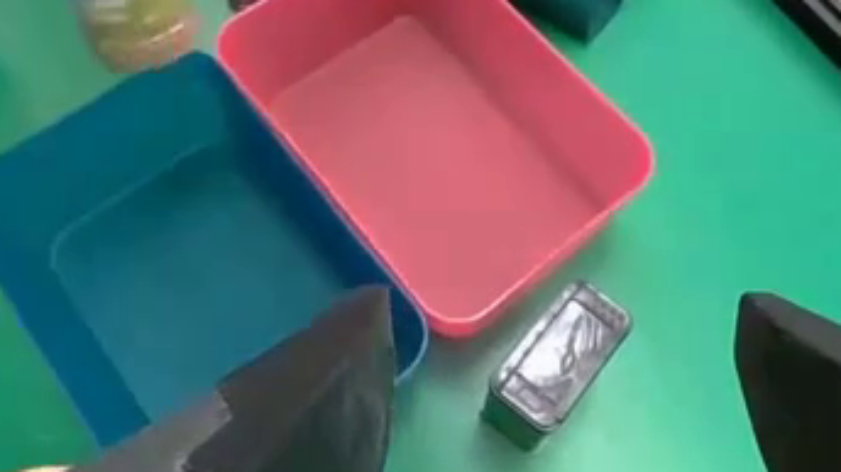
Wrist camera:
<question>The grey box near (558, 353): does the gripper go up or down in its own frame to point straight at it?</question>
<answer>down</answer>
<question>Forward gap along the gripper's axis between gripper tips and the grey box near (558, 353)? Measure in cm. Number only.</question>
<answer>16.4</answer>
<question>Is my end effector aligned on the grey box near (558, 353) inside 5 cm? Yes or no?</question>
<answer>no</answer>
